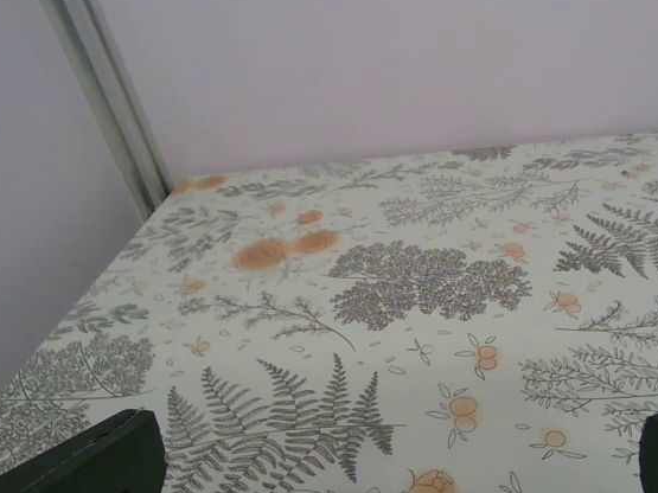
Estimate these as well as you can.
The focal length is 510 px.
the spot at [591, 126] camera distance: 44.2 centimetres
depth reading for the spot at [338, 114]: 47.6 centimetres
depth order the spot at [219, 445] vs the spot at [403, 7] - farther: The spot at [403, 7]
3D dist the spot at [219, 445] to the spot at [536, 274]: 19.9 centimetres
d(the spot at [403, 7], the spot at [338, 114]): 10.8 centimetres
